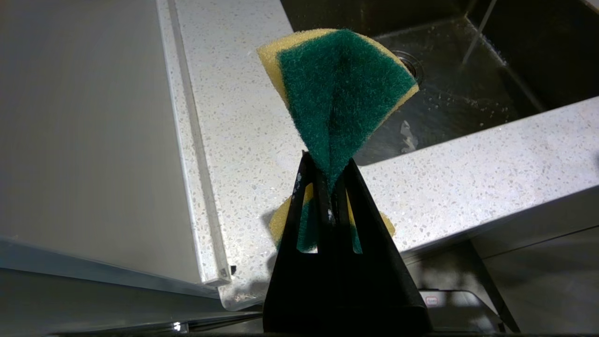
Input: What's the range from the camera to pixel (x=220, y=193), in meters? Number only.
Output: 0.306
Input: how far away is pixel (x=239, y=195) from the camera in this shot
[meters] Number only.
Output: 0.306
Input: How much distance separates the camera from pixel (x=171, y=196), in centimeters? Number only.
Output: 23.6
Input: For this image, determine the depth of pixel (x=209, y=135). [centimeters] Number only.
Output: 32.9
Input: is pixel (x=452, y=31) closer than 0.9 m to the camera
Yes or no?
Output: Yes
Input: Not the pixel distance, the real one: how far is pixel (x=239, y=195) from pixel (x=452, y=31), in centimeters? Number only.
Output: 67.0
